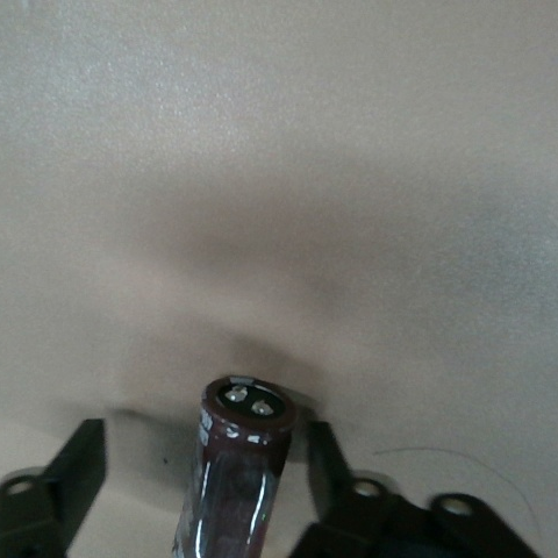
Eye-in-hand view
Break down the path from the hand to the dark brown electrolytic capacitor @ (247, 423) into its three gripper-frame parts. In millimeters, please.

14 right, then 26 up, then 35 back

